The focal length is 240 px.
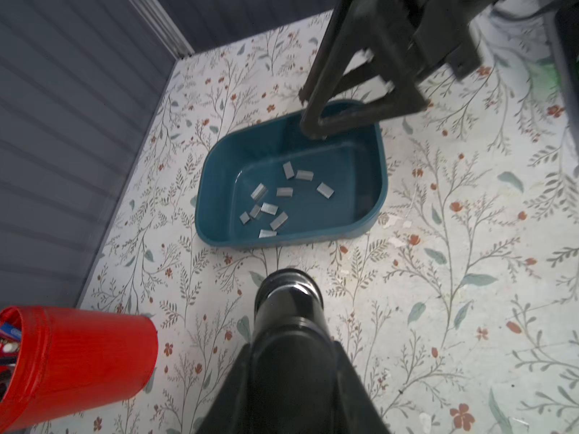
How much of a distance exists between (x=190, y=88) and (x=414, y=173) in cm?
52.8

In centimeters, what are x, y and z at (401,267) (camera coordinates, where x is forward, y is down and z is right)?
(27.3, 5.3, 12.5)

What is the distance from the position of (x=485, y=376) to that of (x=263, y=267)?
0.823 ft

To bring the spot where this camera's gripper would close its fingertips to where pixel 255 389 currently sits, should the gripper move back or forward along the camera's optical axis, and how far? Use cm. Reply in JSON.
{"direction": "back", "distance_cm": 2.4}

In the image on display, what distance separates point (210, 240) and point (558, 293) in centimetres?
35.7

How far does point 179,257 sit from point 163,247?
4.6 cm

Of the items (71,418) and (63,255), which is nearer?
(71,418)

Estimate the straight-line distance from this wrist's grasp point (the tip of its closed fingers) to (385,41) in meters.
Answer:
0.147

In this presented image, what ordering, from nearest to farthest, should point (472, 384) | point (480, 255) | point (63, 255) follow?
point (472, 384) < point (480, 255) < point (63, 255)

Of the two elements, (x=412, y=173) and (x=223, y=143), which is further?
(x=223, y=143)

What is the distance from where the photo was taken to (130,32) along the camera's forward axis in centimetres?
57.2

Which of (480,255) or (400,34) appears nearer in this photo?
(400,34)

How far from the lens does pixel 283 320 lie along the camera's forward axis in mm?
71

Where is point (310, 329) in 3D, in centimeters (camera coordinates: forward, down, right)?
(7.1, 3.0, 0.6)

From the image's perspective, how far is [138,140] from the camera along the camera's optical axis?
0.598 m

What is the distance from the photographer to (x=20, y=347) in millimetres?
230

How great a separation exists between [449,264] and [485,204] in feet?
0.243

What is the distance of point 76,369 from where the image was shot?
263 mm

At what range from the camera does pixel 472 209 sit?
26.6cm

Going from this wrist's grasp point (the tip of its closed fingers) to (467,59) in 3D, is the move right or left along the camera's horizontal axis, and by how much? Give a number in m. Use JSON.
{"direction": "right", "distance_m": 0.094}

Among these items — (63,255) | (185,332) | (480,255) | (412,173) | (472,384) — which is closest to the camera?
(472,384)

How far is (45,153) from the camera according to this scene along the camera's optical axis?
0.439 metres

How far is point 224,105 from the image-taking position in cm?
50.1

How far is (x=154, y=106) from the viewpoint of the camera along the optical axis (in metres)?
0.635

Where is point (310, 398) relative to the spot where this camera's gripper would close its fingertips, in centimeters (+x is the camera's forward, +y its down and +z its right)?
(-2.4, -0.2, 0.7)

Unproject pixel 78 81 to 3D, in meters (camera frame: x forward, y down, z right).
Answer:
(0.483, -0.251, -0.418)

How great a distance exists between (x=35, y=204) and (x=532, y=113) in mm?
745
